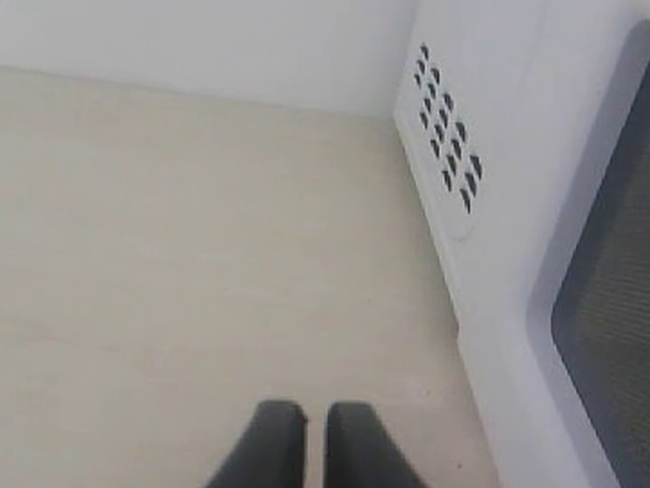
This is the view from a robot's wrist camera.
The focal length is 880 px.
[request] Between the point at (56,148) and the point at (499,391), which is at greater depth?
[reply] the point at (56,148)
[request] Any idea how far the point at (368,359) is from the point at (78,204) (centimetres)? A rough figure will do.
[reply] 21 cm
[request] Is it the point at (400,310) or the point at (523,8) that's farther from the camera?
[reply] the point at (400,310)
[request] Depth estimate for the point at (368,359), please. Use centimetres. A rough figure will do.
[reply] 44 cm
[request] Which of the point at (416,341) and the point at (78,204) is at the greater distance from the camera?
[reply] the point at (78,204)
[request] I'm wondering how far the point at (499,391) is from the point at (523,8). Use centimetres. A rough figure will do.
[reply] 18 cm
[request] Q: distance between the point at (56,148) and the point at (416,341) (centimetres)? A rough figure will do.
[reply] 29 cm
